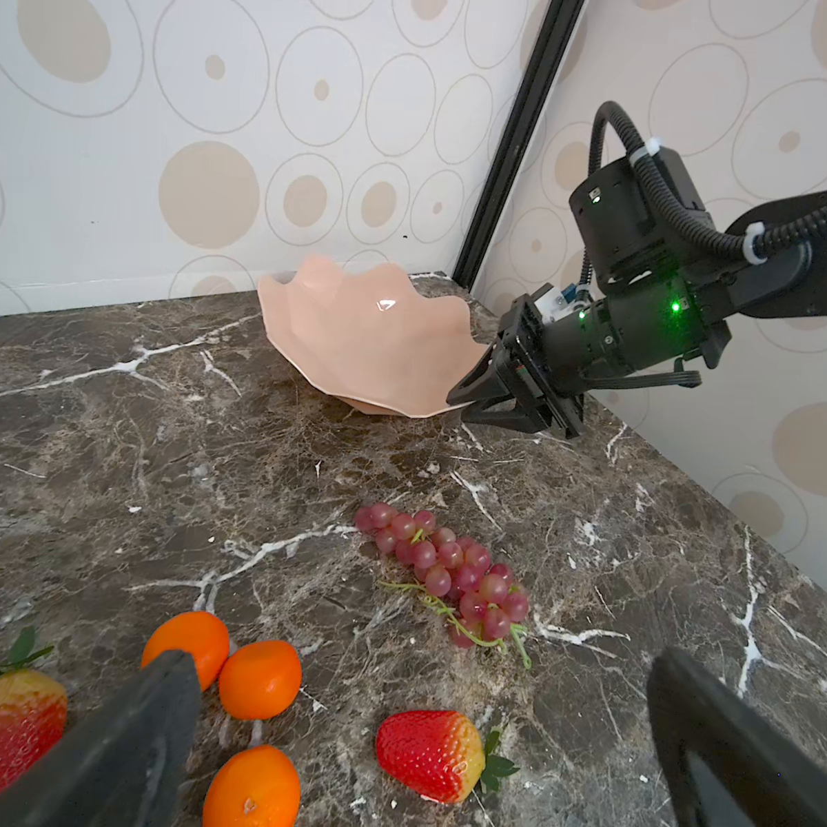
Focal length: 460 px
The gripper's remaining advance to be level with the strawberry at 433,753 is 8.5 cm.
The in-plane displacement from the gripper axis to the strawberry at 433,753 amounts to 0.9 cm right and 17.9 cm down.
